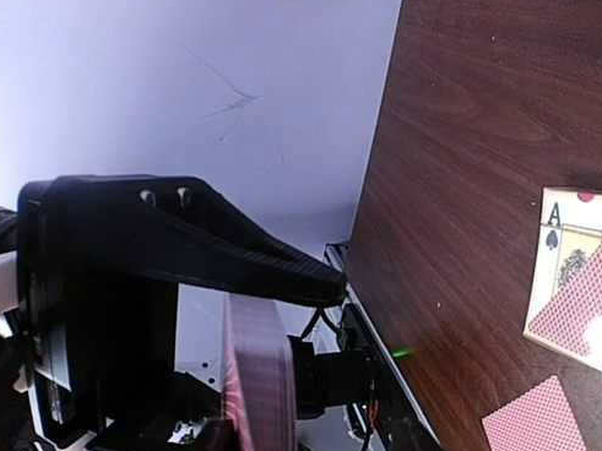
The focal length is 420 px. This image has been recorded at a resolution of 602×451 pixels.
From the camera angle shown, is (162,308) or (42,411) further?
(162,308)

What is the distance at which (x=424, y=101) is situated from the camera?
1.233ft

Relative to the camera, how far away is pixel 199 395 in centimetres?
16.2

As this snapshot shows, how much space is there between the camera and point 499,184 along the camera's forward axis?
11.02 inches

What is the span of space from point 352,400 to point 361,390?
0.016m

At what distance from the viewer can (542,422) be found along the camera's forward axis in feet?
0.727

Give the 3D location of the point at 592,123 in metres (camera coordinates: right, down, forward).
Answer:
(0.170, -0.059, 0.196)

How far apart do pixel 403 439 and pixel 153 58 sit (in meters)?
0.476

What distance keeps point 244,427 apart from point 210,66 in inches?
17.82

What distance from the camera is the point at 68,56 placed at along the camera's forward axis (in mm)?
415

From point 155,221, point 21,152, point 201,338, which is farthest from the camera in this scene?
point 201,338

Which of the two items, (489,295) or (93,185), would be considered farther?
(489,295)

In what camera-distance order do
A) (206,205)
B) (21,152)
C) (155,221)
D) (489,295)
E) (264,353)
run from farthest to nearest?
1. (21,152)
2. (489,295)
3. (206,205)
4. (155,221)
5. (264,353)

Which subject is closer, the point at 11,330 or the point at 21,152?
the point at 11,330

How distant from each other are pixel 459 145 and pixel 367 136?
217mm

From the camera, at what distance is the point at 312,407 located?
15.71 inches

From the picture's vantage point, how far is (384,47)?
1.534ft

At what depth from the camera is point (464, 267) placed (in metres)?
0.318

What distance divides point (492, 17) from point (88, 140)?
468mm

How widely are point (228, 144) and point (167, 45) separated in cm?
14.6

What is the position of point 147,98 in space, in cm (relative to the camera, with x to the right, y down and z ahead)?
(-18.6, -15.3, 46.5)

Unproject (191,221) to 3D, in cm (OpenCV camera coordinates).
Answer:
(-3.8, -0.1, 14.2)

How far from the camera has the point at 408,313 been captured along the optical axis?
39.9 cm
